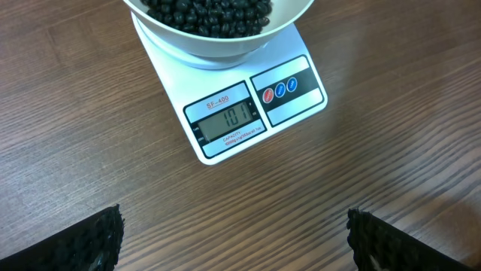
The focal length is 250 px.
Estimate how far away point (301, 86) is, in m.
0.256
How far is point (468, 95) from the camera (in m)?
0.318
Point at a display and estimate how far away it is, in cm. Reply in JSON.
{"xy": [234, 117], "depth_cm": 24.1}
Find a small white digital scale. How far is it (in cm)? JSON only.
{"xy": [237, 102], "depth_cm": 24.2}
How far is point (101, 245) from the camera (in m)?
0.082
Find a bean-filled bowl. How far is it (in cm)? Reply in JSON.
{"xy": [214, 28], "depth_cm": 20.6}
